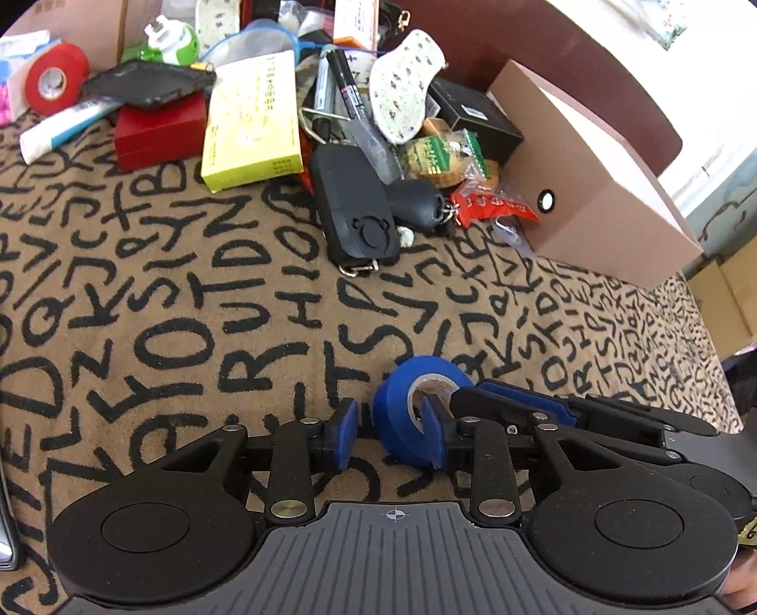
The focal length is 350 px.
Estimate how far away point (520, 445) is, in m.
0.093
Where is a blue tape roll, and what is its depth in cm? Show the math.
Pixel: (426, 374)
Edges: (391, 454), (439, 357)
Size in pixels = √((439 - 391)² + (454 - 357)²) = 108 px
True size ≈ 5.3 cm
Distance from the camera = focal length × true size / size in pixels = 350 × 5.3 / 108 = 17.2 cm
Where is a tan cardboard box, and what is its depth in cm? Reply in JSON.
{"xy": [613, 223], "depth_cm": 29.9}
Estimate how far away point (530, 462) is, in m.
0.091
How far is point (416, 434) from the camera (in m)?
0.151
